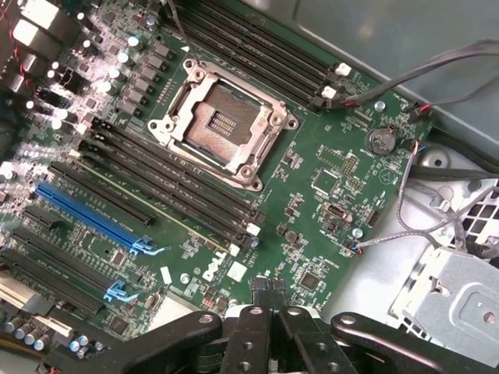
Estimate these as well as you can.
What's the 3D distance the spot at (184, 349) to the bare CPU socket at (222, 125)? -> approximately 18.2 cm
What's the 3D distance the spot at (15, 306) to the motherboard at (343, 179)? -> approximately 28.2 cm
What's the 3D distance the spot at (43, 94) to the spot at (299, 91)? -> approximately 19.8 cm
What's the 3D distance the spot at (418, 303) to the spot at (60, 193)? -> approximately 26.1 cm
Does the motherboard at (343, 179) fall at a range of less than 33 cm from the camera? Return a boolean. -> true
